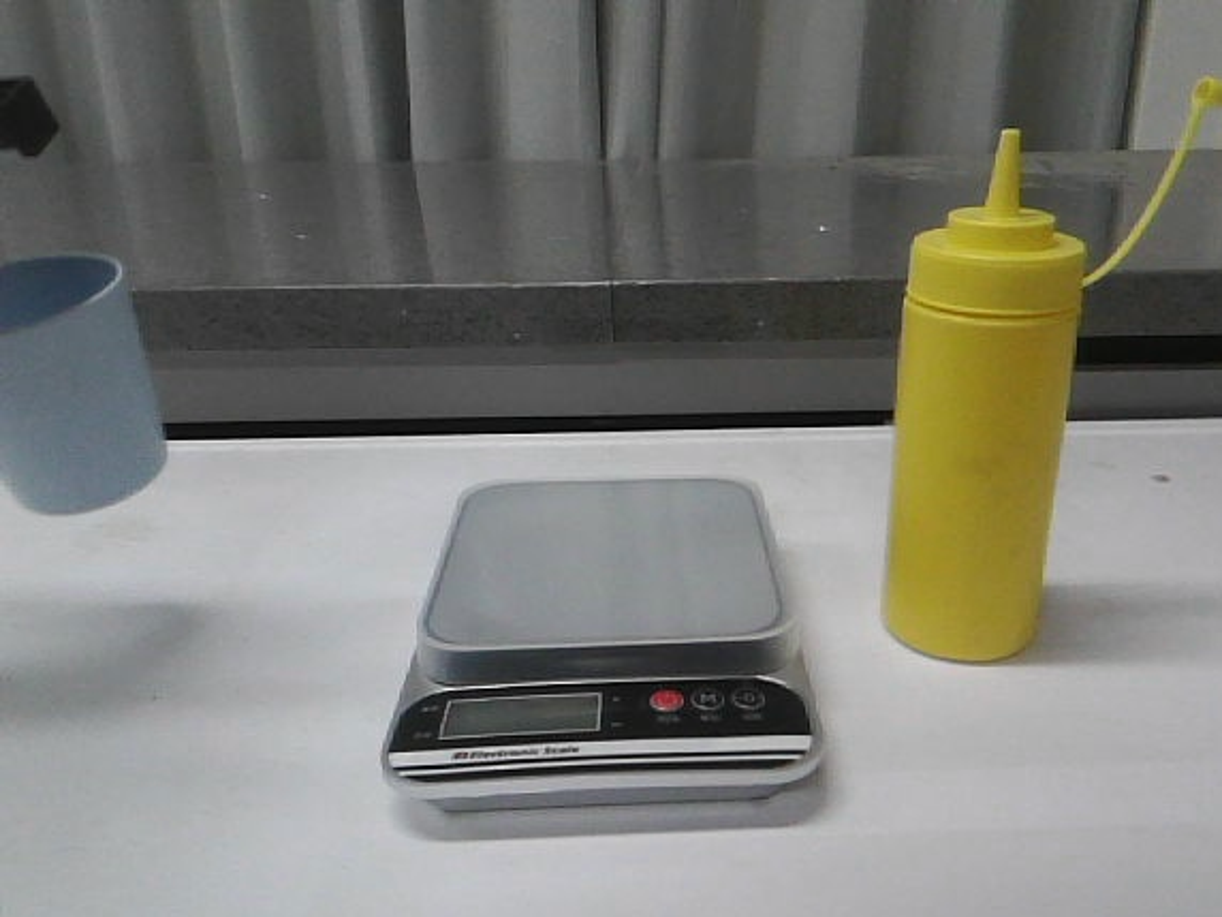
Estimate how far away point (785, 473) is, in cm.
60.1
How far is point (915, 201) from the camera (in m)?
1.301
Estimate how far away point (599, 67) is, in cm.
117.5
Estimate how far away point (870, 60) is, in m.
1.181
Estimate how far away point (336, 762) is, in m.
0.372
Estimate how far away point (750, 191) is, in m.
1.277
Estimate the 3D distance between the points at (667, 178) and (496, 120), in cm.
21.7
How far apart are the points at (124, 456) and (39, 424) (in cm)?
3.3
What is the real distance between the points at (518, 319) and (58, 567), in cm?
27.6
